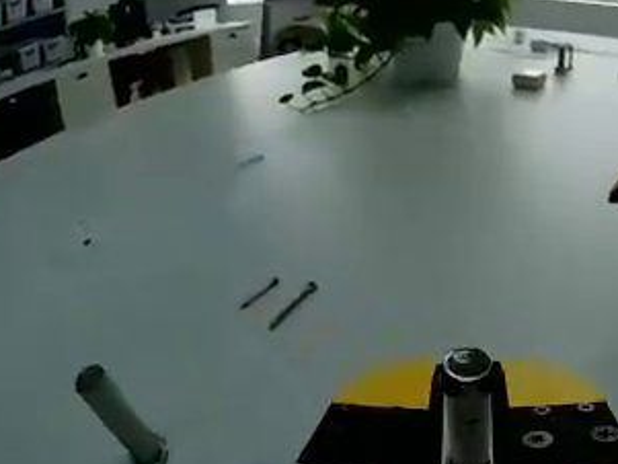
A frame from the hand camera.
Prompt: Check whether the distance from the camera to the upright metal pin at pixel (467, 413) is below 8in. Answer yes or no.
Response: yes

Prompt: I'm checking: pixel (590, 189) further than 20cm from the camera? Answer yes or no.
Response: yes

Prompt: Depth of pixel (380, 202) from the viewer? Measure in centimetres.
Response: 42.0cm

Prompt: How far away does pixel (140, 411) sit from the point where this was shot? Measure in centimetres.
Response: 24.6cm

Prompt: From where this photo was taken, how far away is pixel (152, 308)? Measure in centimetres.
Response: 33.0cm

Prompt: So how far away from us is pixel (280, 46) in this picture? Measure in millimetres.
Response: 1907mm

